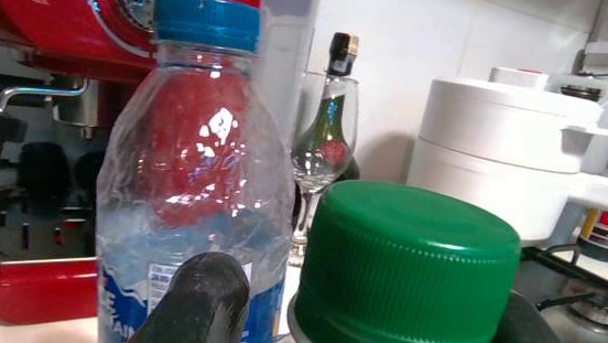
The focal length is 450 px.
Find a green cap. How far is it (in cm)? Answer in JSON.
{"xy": [410, 267], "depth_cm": 5.7}
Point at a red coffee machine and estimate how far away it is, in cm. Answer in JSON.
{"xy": [75, 19], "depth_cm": 26.1}
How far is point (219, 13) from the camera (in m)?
0.134
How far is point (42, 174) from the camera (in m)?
0.422
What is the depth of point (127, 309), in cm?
15.2
